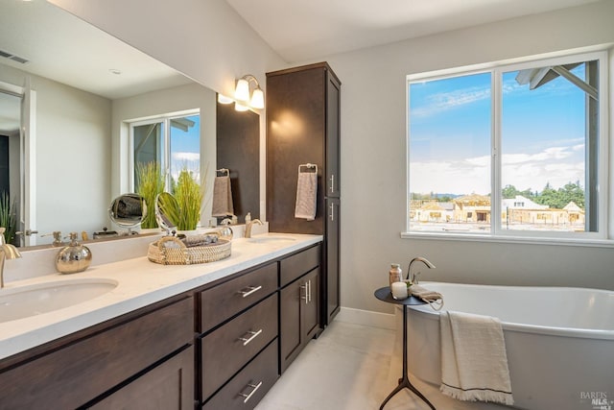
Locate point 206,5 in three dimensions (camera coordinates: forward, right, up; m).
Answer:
(1.90, -0.68, 1.36)

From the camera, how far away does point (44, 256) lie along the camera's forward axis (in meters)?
1.09

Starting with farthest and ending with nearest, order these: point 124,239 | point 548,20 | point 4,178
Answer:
point 548,20 → point 124,239 → point 4,178

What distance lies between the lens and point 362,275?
2.73m

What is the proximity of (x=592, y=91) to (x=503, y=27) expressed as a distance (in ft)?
2.85

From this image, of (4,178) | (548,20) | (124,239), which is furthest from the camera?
(548,20)

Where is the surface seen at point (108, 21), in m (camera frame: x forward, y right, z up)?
(1.29, -0.92, 0.85)

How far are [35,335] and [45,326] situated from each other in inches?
0.8

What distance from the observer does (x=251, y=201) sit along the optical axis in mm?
2404

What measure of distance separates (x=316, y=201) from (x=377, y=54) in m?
1.57

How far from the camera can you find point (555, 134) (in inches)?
90.4

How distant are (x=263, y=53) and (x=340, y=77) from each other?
0.78 metres

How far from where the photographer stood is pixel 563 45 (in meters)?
2.18

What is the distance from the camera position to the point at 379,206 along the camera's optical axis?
106 inches

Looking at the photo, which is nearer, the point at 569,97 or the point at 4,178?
the point at 4,178

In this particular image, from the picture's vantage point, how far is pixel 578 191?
7.38ft

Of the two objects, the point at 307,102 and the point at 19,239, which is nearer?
the point at 19,239

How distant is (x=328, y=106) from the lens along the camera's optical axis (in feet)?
8.02

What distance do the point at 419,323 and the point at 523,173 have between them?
1658 millimetres

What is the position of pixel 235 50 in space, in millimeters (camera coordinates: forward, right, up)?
(2205, -566, 1223)

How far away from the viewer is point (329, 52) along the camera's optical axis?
2793mm

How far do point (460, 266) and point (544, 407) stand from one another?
44.8 inches

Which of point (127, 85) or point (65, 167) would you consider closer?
point (65, 167)
